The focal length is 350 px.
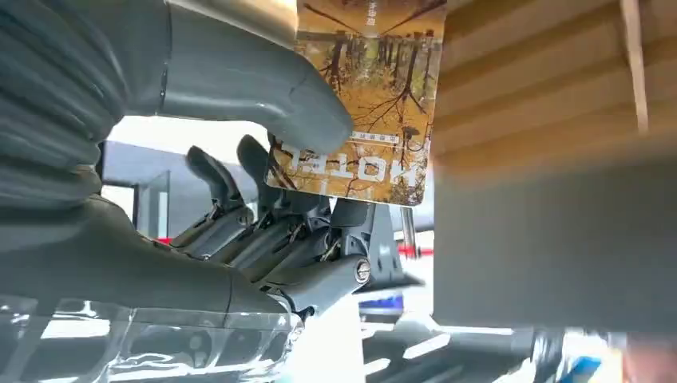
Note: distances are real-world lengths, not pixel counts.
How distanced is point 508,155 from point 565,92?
47mm

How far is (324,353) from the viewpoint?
3485 millimetres

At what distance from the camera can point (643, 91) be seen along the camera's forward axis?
162mm

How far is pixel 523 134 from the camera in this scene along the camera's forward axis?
202 millimetres

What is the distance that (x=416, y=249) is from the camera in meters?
2.136

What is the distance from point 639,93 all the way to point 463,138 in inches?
3.29

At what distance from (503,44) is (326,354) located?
147.51 inches

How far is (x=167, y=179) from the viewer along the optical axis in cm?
297.9

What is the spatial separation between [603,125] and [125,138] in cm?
48.2

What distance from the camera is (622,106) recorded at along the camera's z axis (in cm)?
17.3

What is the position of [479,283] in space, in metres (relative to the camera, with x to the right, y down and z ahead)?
(0.118, 0.076, 0.291)

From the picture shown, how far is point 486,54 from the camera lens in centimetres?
16.7

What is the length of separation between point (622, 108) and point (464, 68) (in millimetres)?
82

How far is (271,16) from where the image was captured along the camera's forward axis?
0.258m

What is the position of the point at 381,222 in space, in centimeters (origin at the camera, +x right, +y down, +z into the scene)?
(19.7, 13.3, 163.6)

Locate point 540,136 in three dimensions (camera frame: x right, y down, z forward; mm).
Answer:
(116, -34, 198)

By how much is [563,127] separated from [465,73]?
0.067 m

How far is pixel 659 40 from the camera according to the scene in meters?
0.141
